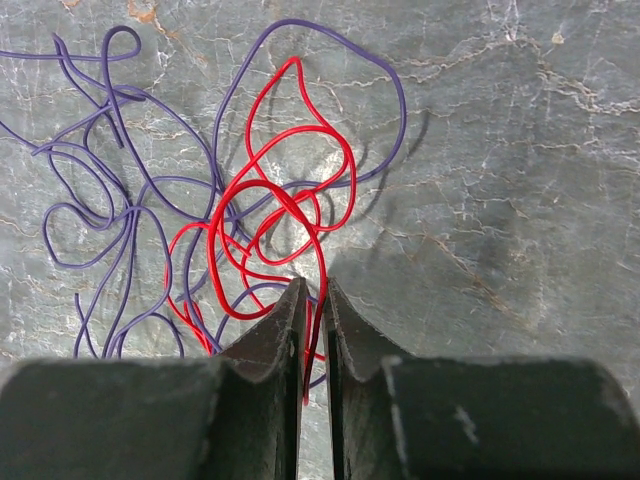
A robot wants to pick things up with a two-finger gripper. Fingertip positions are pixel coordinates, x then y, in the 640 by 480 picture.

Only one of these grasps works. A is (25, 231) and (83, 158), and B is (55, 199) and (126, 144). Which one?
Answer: B

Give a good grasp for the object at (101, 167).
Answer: [[82, 124], [97, 208]]

